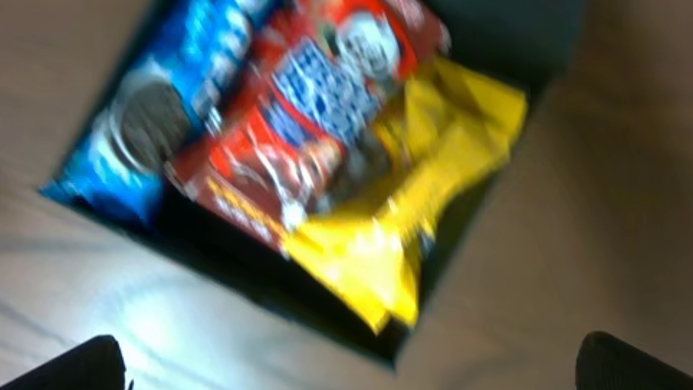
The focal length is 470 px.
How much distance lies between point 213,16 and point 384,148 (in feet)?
0.345

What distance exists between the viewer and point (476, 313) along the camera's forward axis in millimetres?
327

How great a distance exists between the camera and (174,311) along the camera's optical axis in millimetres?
304

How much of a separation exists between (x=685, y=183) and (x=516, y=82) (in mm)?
175

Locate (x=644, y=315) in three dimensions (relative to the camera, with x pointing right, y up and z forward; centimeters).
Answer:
(21.9, -8.9, 34.1)

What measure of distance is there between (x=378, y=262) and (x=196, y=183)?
0.092m

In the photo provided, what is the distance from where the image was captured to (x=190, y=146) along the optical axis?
0.742 ft

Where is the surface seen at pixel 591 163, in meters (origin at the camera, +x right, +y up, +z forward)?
(0.174, 0.022, 0.331)

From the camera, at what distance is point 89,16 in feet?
0.949

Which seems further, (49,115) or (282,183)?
(49,115)

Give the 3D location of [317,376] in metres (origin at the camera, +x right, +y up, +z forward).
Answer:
(-0.020, -0.124, 0.317)

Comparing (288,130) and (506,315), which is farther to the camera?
(506,315)

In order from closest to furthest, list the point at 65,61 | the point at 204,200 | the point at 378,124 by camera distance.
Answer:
the point at 204,200
the point at 378,124
the point at 65,61

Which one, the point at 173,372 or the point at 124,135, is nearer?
the point at 124,135

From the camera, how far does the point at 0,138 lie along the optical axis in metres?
0.287

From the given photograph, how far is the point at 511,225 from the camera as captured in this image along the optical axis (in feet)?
1.070

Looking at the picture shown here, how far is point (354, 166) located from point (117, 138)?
4.51 inches

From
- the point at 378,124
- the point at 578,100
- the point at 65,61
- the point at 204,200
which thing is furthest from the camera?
the point at 578,100

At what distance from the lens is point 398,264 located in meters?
0.210

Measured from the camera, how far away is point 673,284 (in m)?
0.342

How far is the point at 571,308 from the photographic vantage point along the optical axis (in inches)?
13.16

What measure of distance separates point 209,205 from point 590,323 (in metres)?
0.282

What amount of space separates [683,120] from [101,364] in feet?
1.285
